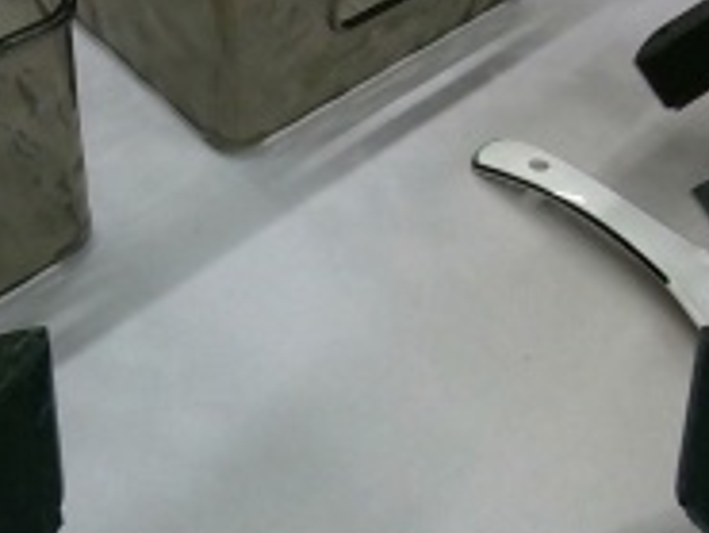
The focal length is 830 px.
estimated depth of point (128, 101)	10.1 inches.
distance camera to point (82, 251)	8.7 inches.
camera-to-point (13, 508) distance	3.2 inches.
depth reading for point (270, 247)	9.2 inches.
point (672, 511) depth (from camera)	8.1 inches.
distance between point (13, 508) and point (270, 247)	6.2 inches.
measured depth of point (247, 224)	9.3 inches.
